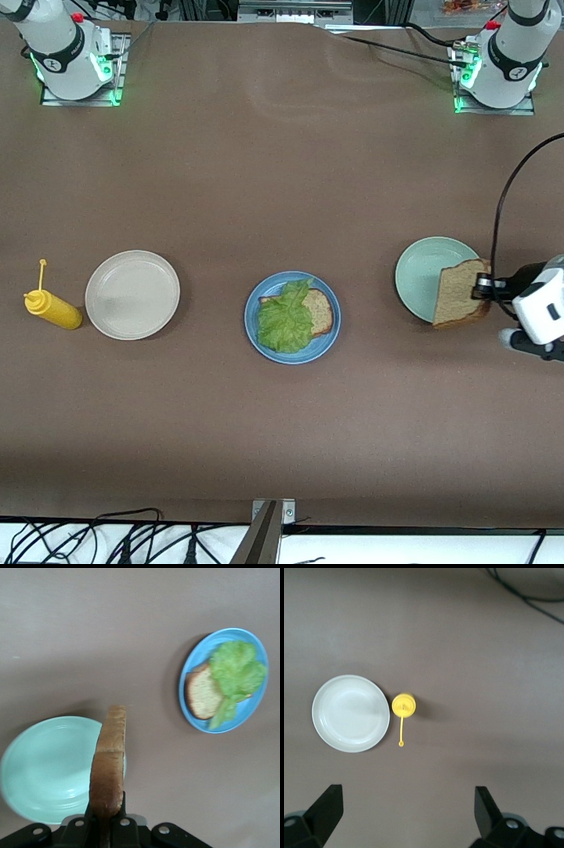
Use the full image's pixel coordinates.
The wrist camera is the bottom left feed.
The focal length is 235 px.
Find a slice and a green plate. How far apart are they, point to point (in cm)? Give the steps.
Slice: at (107, 768), depth ≈ 13.2 cm
Green plate: at (42, 768), depth ≈ 39.0 cm
Gap in the image plane ≈ 13.8 cm
Depth gap = 39.0 − 13.2 = 25.8 cm
Total distance = √(gap in the image plane² + depth gap²) = √(13.8² + 25.8²) = 29.3 cm
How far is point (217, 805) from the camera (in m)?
0.57
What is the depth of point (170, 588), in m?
0.38
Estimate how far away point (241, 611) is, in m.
0.43
